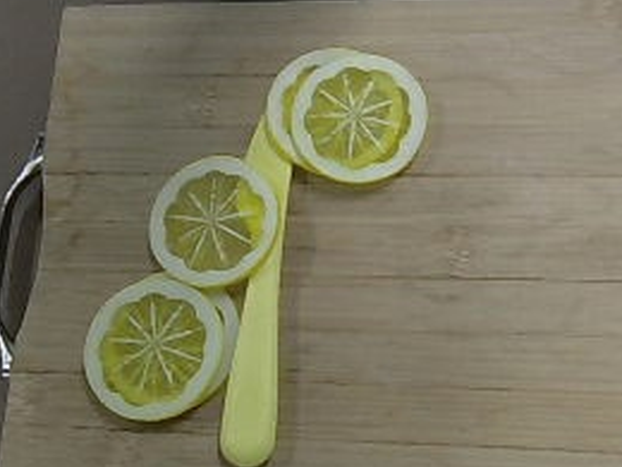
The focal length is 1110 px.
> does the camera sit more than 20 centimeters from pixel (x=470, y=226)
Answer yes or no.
yes
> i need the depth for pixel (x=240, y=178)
46.6 centimeters
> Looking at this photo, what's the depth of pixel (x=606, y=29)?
47.2 centimeters
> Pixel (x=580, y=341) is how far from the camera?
43.0 centimeters
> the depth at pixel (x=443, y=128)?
46.8 centimeters
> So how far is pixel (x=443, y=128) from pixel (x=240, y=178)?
8.8 centimeters
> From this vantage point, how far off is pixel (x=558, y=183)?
45.2 centimeters
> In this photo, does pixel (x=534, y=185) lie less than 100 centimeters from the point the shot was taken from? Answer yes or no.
yes
